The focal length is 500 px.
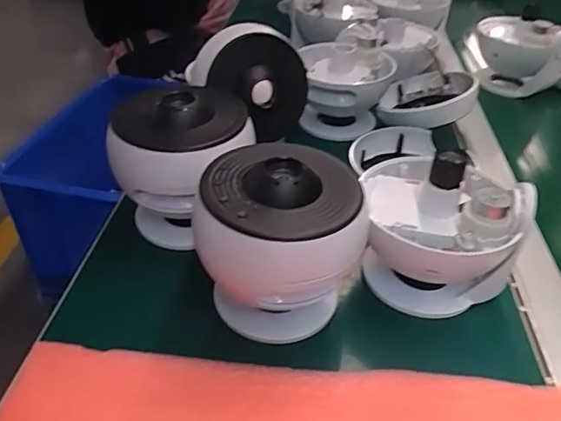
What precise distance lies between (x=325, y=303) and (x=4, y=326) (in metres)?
1.40

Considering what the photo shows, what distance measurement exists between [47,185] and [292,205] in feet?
1.94

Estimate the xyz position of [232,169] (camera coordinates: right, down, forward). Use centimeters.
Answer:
(-3.2, -2.7, 33.1)

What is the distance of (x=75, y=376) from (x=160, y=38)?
1045mm

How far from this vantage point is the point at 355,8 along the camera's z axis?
72.6 centimetres

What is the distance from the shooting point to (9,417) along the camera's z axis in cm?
28.9

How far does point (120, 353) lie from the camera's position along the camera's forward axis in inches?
12.84

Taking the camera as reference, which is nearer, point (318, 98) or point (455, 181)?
point (455, 181)

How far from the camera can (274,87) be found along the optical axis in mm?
466

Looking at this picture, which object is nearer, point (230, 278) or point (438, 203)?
point (230, 278)

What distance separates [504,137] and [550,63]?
0.377 ft

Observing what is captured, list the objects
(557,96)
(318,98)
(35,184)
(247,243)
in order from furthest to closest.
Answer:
(35,184), (557,96), (318,98), (247,243)

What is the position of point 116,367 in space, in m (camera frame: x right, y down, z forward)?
(-0.105, 0.101, 0.320)

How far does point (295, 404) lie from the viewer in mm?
301

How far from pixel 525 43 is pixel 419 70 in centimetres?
15.0

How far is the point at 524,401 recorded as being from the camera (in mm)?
307

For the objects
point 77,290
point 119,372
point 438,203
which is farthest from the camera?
point 77,290

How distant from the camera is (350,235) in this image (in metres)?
0.30

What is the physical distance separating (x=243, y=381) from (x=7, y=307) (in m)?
1.35

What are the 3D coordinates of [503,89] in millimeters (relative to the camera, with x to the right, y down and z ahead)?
(298, -162, 667)

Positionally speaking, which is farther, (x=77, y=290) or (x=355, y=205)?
(x=77, y=290)

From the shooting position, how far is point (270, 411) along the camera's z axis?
297 mm

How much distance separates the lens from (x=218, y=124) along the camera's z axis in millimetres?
377
